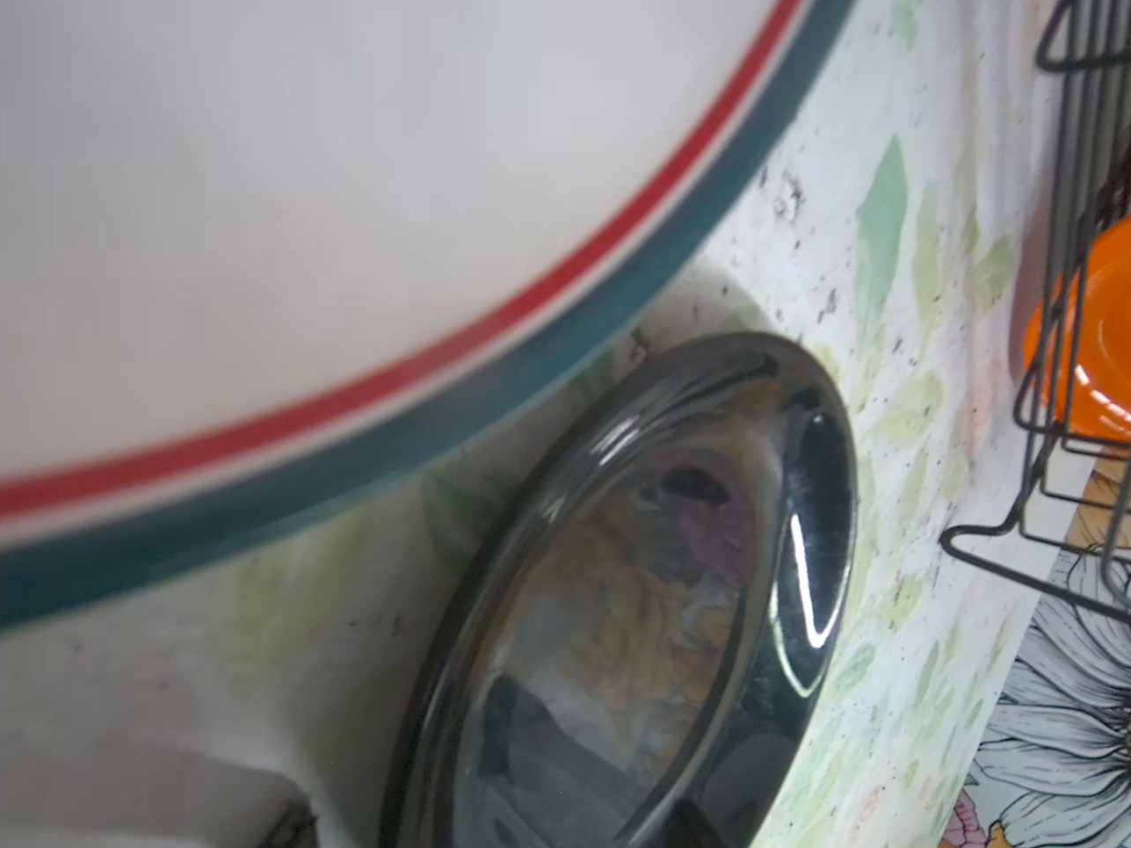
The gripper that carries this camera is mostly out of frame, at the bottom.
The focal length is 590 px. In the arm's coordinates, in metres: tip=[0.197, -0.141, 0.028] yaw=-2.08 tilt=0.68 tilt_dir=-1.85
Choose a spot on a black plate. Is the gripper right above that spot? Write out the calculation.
Black plate: pixel (612, 654)
Going straight down, the gripper lands at: (463, 819)
Gap right in the picture ~ 0.040 m
Gap up in the picture ~ 0.012 m
Picture right, in the arm's axes = (cos(yaw), sin(yaw)) = (cos(-2.08), sin(-2.08)) = (-0.487, -0.873)
Picture up, in the arm's axes = (-sin(yaw), cos(yaw)) = (0.873, -0.487)
Move = gap right * picture right + gap up * picture up = 0.040 * (-0.487, -0.873) + 0.012 * (0.873, -0.487) = (-0.009, -0.041) m
Goal = tip + move = (0.197, -0.141) + (-0.009, -0.041) = (0.188, -0.182) m
Distance to move = sqrt((-0.009)**2 + (-0.041)**2) = 0.042 m
Lined up (within 0.02 m)? 0.042 >= 0.02, so no
